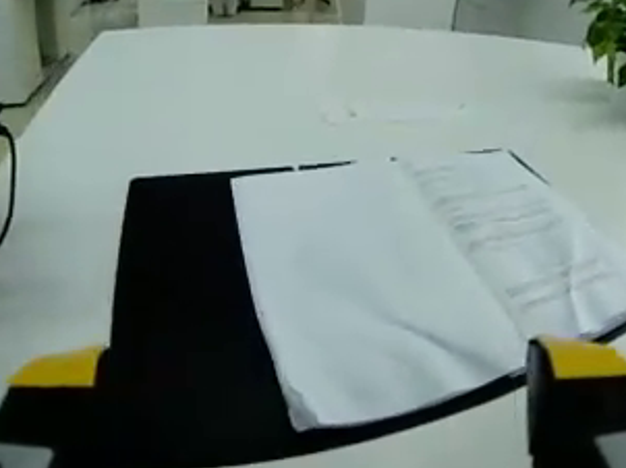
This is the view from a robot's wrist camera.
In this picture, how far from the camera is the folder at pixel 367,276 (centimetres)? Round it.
36 centimetres
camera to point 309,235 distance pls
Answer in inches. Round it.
16 inches
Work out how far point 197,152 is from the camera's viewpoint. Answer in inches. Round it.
20 inches
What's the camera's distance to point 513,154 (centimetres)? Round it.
56 centimetres
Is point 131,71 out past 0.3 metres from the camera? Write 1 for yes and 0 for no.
1
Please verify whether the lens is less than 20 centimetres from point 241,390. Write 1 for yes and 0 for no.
0
